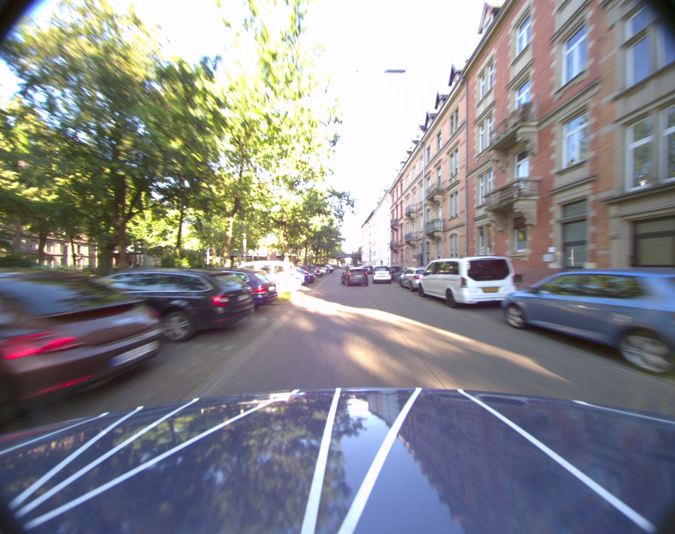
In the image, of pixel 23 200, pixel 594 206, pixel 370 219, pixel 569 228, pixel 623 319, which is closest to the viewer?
pixel 623 319

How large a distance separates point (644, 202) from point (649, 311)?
733cm

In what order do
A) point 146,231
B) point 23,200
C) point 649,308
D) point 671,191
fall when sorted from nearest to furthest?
point 649,308
point 671,191
point 23,200
point 146,231

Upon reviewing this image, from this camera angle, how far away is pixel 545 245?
37.5ft

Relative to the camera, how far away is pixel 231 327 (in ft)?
16.3

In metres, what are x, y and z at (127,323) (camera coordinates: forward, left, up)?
(3.16, 2.81, -0.71)

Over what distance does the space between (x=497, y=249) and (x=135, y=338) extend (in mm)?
17438

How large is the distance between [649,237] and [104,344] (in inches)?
543

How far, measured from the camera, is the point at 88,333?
2.67m

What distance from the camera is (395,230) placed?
42.4 meters

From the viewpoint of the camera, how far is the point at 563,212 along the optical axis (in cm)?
1067

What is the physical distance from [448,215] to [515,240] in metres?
8.69

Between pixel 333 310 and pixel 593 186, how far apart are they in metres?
11.1

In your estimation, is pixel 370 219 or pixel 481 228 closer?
pixel 481 228

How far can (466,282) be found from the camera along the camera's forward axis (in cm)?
790

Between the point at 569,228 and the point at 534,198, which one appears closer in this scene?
the point at 569,228

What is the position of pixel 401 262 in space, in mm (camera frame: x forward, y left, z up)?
(39311, -10379, 1122)

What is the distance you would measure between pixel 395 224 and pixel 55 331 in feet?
134

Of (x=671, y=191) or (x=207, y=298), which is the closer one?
(x=207, y=298)

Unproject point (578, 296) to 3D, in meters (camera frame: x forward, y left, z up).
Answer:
(4.28, -4.33, -0.49)

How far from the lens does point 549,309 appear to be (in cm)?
475

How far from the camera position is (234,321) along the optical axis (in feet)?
16.5

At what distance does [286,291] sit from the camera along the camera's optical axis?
12.1 meters
